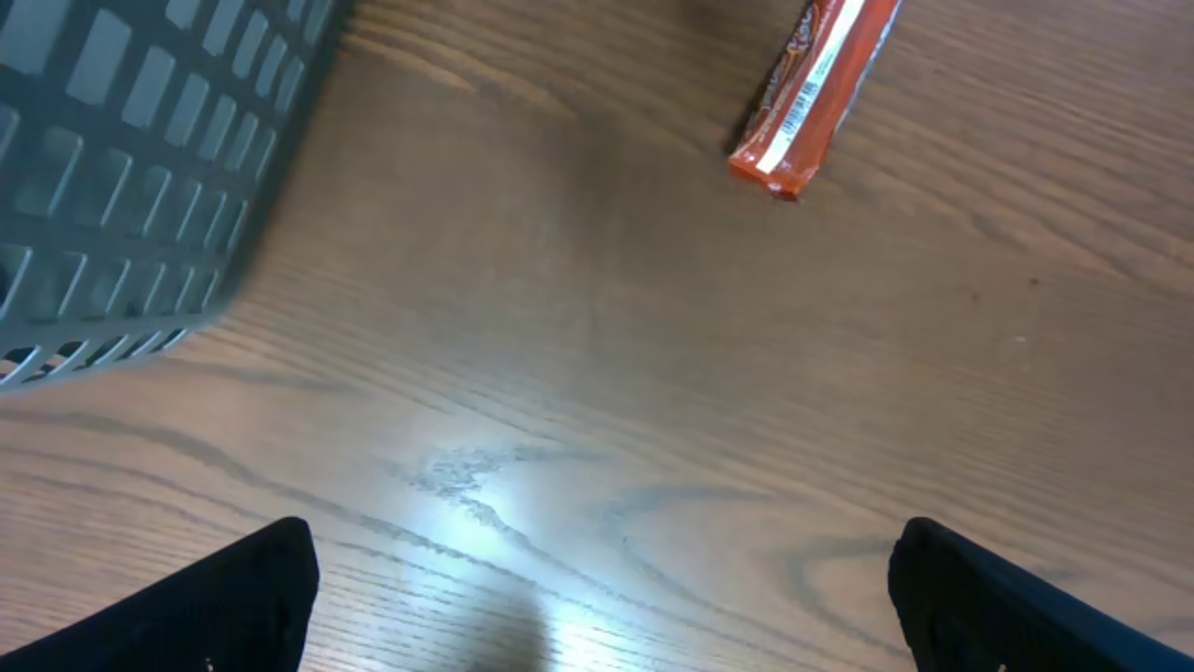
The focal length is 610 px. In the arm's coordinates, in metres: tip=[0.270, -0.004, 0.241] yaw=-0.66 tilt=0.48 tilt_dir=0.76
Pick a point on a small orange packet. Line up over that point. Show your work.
Small orange packet: pixel (834, 45)
Spot straight below the gripper: (565, 402)
Error right in the image ≈ 0.142 m
Error up in the image ≈ 0.195 m
Image right, in the arm's axes = (cos(yaw), sin(yaw)) = (cos(-0.66), sin(-0.66)) = (0.790, -0.613)
Image up, in the arm's axes = (-sin(yaw), cos(yaw)) = (0.613, 0.790)
Move = error right × image right + error up × image up = 0.142 × (0.790, -0.613) + 0.195 × (0.613, 0.790) = (0.232, 0.067) m
New position = tip + move = (0.270, -0.004) + (0.232, 0.067) = (0.502, 0.063) m
Distance to move = √(0.232² + 0.067²) = 0.241 m
Lined up already (within 0.02 m)? 0.241 ≥ 0.02, so no
